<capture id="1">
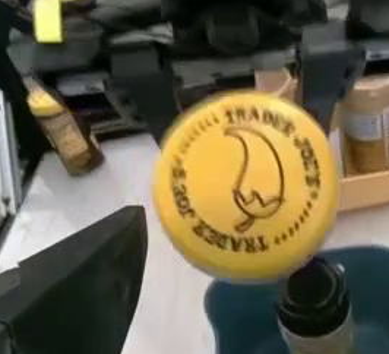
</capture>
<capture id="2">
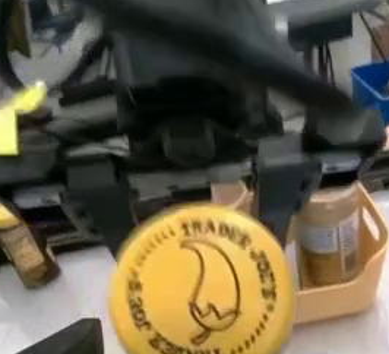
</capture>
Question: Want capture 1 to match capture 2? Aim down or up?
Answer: up

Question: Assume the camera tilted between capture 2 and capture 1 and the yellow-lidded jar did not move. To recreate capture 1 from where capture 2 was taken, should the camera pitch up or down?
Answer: down

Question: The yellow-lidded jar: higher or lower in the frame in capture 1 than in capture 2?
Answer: higher

